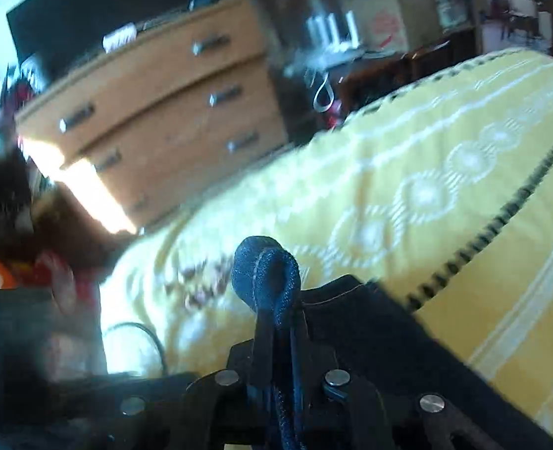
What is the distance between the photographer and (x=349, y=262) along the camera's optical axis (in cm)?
28.3

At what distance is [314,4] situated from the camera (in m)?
1.196

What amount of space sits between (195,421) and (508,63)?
2.861 feet

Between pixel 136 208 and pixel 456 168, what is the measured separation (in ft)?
3.034

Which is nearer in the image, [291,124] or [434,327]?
[434,327]

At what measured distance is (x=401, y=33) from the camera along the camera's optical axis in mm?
1071

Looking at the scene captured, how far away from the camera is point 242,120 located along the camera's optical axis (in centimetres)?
98.9

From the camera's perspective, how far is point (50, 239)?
80.9cm

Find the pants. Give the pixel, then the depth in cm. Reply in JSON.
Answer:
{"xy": [267, 272], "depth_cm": 13.5}

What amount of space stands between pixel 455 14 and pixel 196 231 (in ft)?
5.750

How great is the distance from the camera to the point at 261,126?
3.402 feet

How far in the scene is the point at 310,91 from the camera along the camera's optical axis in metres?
1.120

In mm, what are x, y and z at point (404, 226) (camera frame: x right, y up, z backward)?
(127, -1, -287)

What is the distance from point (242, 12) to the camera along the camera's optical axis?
0.808 meters

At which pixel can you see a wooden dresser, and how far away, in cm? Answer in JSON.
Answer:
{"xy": [168, 109], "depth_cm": 84.3}

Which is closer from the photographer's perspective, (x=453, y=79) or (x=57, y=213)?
(x=453, y=79)

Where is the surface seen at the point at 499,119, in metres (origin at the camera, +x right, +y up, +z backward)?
(0.336, 0.166, -0.352)

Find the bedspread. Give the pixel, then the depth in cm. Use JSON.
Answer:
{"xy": [479, 188], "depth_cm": 27.3}

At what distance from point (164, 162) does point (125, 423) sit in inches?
37.47
